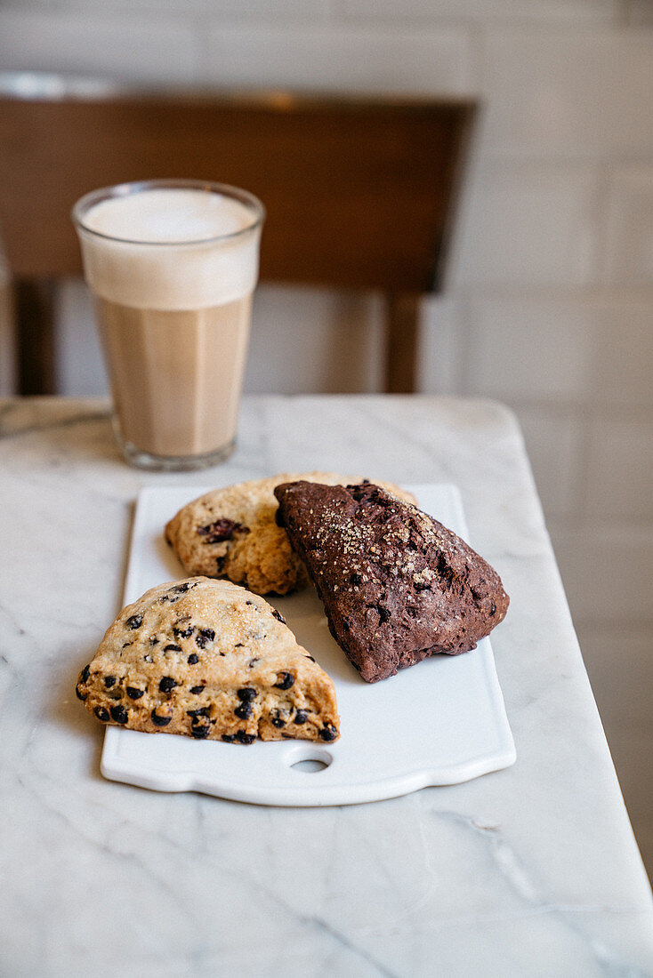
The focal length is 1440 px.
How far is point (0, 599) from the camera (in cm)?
60.8
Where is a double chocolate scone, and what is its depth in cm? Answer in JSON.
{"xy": [389, 575], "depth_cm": 55.9}
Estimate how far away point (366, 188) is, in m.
0.847
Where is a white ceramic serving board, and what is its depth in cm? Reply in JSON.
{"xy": [374, 717], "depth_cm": 53.8}
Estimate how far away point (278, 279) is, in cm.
88.8
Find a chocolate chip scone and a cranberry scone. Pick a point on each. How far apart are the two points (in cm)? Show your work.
Chocolate chip scone: pixel (207, 669), depth ≈ 52.8 cm
Cranberry scone: pixel (245, 535), depth ≈ 60.9 cm
Gap in the image plane ≈ 4.7 cm
Depth gap = 60.9 - 52.8 = 8.1 cm
Straight-line distance = √(gap in the image plane² + depth gap²) = √(4.7² + 8.1²) = 9.4 cm
